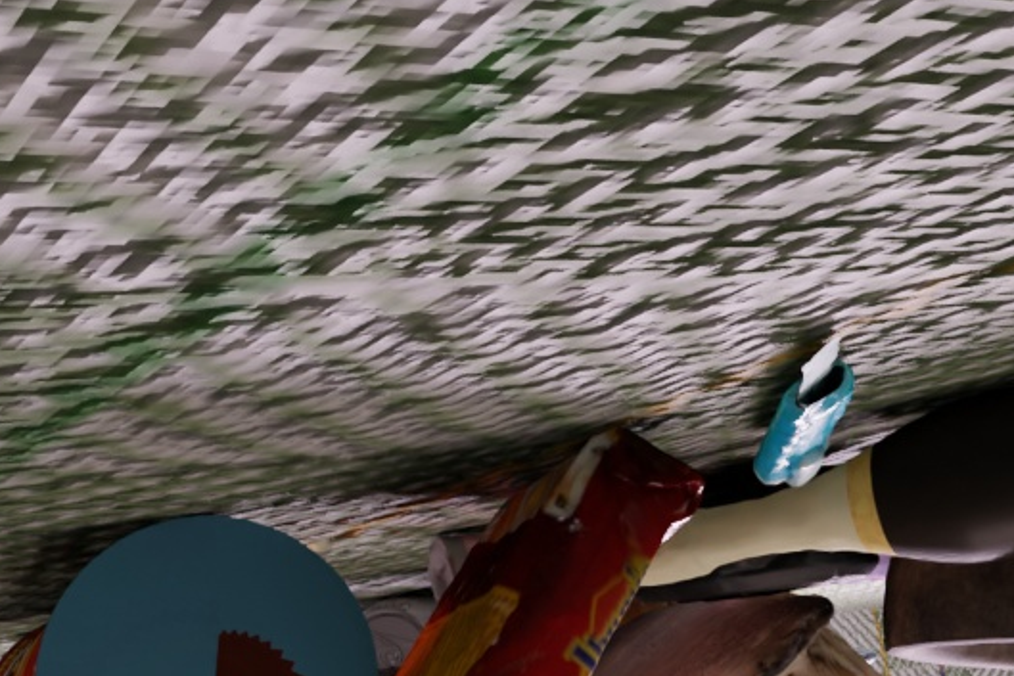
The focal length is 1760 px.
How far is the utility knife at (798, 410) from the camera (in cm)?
40.3
